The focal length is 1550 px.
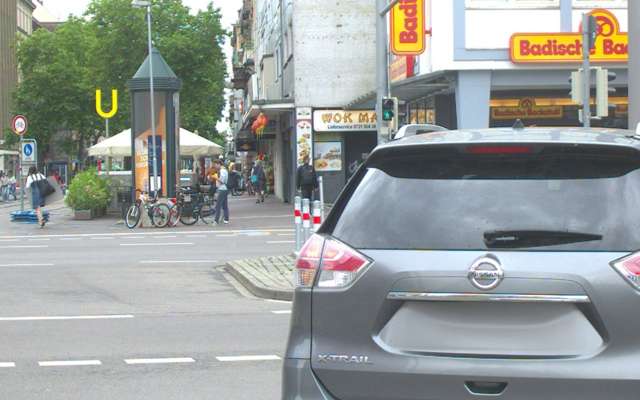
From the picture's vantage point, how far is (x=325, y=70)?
5273 centimetres

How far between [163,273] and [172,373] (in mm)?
12577

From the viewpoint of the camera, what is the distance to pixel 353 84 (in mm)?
52812

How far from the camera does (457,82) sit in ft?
132

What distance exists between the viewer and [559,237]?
5.52 meters

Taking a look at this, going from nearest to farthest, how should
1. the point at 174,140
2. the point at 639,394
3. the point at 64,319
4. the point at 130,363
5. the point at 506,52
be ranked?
the point at 639,394 → the point at 130,363 → the point at 64,319 → the point at 506,52 → the point at 174,140

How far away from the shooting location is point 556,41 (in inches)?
1515

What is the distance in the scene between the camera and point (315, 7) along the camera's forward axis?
173ft

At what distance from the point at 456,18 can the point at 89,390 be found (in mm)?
29211

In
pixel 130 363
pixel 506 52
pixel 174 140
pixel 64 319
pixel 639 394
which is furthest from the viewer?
pixel 174 140

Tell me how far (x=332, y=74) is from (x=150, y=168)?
817cm

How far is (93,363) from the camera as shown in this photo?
1242 centimetres

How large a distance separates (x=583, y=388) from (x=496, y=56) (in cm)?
3370

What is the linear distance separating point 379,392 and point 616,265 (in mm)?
937

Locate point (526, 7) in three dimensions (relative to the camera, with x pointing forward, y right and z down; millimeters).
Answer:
(38750, 5147, -4764)

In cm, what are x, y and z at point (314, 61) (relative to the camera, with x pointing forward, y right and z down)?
(5273, -17, -467)

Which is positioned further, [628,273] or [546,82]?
[546,82]

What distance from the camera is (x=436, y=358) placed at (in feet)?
18.1

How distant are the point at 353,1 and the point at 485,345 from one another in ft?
157

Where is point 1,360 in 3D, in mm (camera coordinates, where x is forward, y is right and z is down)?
(12474, -2571, 1288)

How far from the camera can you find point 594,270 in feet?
17.4

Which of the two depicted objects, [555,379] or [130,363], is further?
[130,363]

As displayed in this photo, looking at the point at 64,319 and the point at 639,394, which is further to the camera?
the point at 64,319
